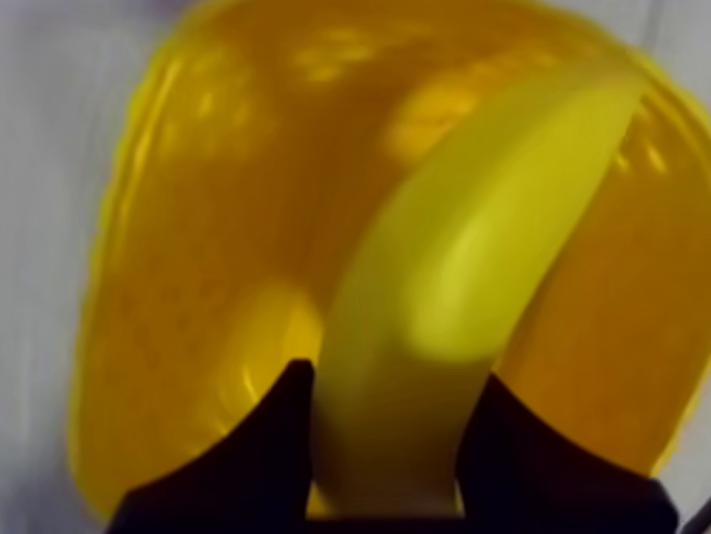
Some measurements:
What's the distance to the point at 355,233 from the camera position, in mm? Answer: 248mm
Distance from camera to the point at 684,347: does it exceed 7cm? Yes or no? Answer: Yes
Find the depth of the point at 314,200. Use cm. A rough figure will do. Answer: 25cm
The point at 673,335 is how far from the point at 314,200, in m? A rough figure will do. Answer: 0.16m
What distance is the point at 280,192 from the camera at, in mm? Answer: 240mm
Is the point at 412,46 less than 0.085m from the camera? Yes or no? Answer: No
